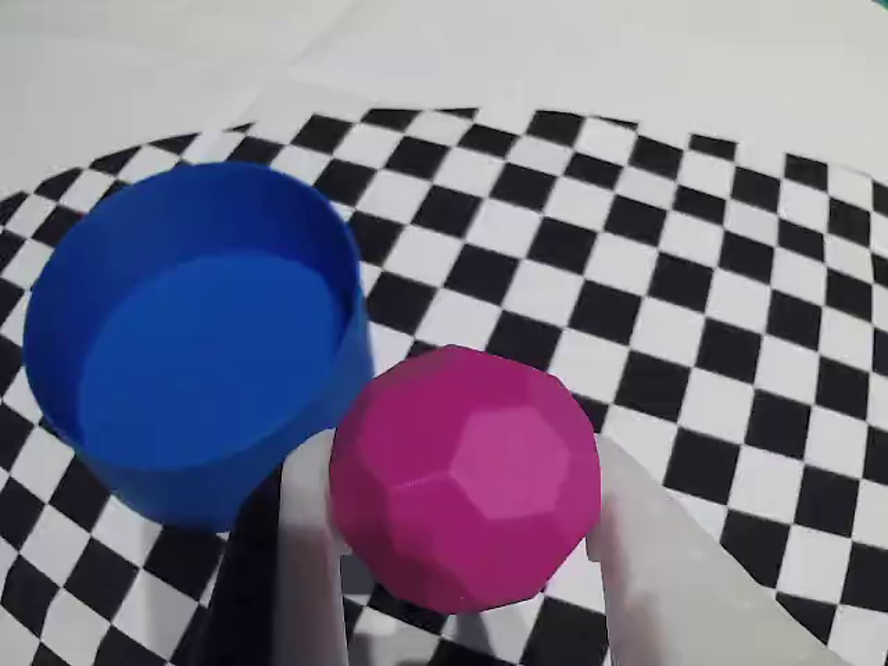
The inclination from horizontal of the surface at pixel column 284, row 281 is 2 deg.
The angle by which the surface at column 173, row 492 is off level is 88 deg.
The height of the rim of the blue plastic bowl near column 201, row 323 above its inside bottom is 3.9 centimetres.
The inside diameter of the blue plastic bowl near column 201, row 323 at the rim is 10.1 centimetres.
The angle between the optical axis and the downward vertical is 35 deg.
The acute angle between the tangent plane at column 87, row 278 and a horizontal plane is 89 deg.
